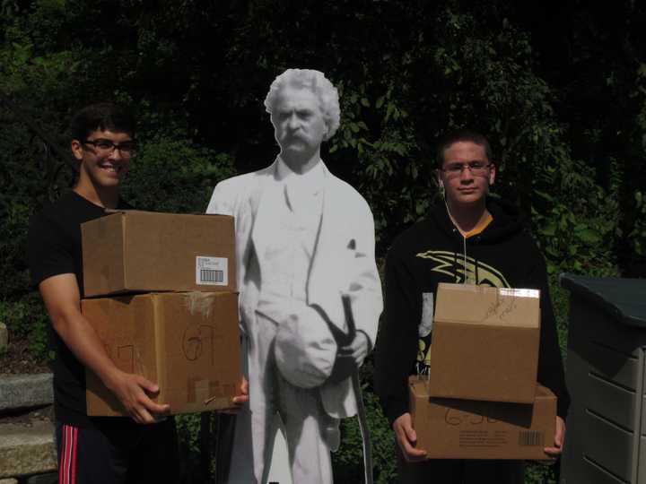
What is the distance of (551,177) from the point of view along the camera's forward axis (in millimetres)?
7180

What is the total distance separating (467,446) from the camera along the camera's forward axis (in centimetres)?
250

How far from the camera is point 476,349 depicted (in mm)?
2459

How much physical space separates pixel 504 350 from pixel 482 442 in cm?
30

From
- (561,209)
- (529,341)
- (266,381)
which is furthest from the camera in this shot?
(561,209)

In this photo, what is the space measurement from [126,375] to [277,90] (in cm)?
146

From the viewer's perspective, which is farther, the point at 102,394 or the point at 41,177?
the point at 41,177

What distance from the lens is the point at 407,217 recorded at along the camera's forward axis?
603 cm

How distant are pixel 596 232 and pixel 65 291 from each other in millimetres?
6449

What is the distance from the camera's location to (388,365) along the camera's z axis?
8.86 ft

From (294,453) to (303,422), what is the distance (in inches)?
5.0

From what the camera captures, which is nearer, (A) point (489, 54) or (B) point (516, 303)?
(B) point (516, 303)

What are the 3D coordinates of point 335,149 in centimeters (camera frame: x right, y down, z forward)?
(8, -61, 523)

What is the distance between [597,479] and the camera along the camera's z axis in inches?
139

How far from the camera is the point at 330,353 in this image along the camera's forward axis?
322cm

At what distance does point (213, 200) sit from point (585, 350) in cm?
180

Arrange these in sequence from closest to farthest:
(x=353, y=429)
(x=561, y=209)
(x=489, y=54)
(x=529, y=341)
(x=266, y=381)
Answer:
(x=529, y=341)
(x=266, y=381)
(x=353, y=429)
(x=489, y=54)
(x=561, y=209)

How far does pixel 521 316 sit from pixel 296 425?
117 cm

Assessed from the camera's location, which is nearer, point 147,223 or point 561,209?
point 147,223

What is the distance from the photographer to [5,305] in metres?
4.93

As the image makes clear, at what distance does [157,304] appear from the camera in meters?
2.43

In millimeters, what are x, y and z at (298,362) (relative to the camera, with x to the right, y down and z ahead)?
(-99, 482, 3197)

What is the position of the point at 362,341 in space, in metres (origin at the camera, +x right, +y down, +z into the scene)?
(0.16, 0.41, 3.30)
